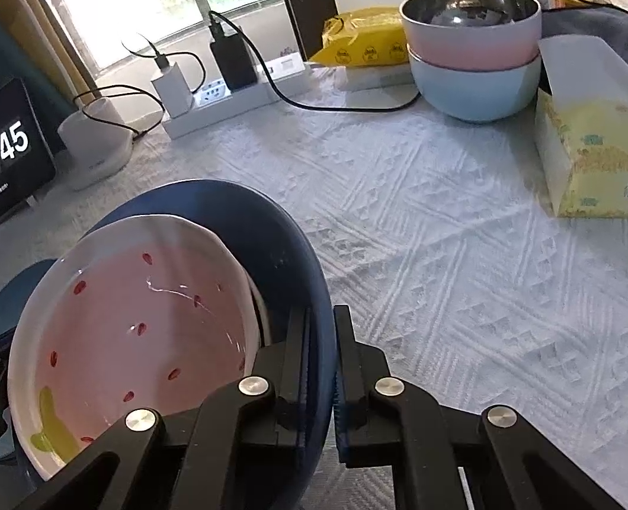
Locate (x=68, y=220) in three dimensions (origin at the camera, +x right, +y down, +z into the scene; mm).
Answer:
(-293, -34, 363)

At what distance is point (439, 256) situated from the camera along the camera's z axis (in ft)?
0.723

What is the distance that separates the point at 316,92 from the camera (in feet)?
1.244

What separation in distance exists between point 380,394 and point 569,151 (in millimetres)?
193

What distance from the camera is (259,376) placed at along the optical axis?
86 millimetres

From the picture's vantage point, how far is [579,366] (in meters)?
0.151

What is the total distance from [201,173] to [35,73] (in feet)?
1.058

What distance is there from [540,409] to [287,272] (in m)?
0.146

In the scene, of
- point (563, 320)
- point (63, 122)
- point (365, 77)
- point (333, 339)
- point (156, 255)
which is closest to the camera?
point (333, 339)

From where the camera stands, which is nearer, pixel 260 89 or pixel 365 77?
pixel 365 77

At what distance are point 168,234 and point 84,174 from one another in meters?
0.365

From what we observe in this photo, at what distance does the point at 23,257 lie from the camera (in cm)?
34.6

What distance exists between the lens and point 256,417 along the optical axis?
77 mm

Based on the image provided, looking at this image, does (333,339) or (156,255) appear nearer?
(333,339)

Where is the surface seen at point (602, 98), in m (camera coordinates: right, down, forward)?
(0.191, -0.097, 0.167)

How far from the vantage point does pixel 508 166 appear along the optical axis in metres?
0.244

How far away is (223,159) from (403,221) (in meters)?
0.197

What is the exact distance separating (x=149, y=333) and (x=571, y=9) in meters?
0.479

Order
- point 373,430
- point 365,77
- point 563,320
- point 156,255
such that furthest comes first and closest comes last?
point 365,77, point 563,320, point 156,255, point 373,430

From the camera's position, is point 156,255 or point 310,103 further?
point 310,103

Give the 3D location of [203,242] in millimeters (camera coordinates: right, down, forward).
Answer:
(-42, -4, 134)

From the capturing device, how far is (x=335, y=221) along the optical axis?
26.2cm

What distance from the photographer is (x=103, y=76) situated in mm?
1660
